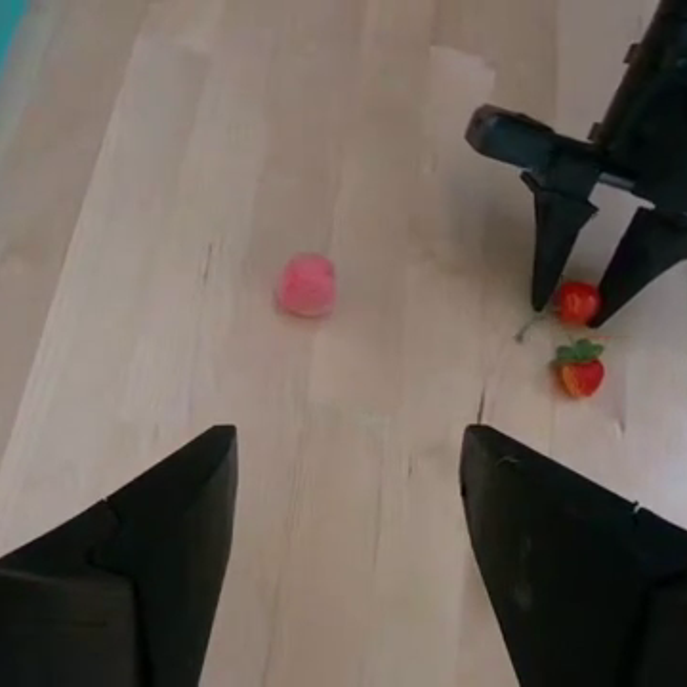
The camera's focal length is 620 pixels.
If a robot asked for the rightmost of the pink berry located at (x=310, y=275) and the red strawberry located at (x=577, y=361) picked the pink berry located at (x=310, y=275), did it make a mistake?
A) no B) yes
B
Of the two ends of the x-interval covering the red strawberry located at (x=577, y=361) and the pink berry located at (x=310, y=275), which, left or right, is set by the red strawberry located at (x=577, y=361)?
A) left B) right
B
